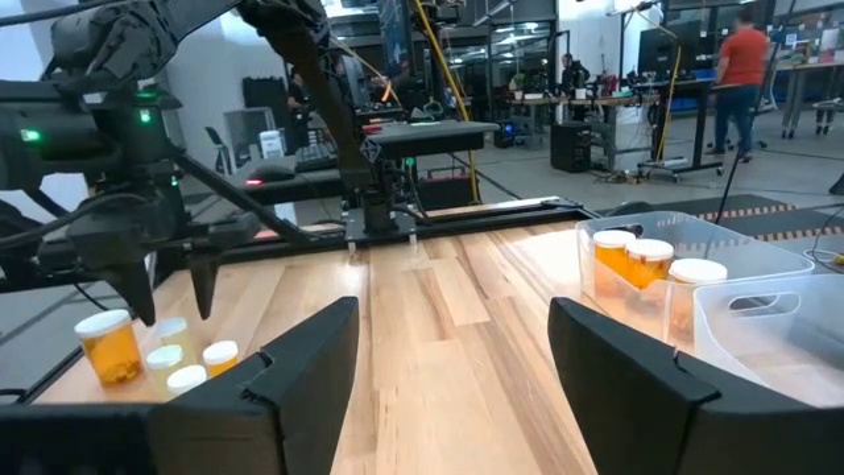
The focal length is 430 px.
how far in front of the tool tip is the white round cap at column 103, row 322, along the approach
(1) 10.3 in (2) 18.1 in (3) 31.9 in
(1)
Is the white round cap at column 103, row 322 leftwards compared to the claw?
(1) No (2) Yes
(2)
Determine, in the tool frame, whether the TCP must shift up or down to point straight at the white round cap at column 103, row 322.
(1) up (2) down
(2)
